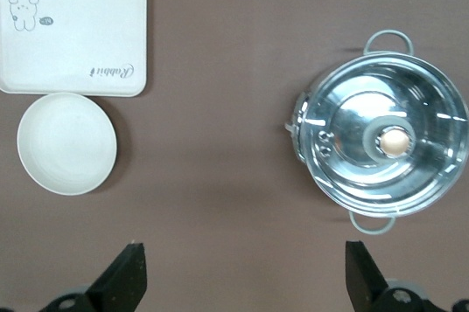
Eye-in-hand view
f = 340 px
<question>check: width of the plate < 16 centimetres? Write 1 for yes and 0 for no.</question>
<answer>0</answer>
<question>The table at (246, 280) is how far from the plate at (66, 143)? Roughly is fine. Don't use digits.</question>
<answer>Forty-five centimetres.</answer>
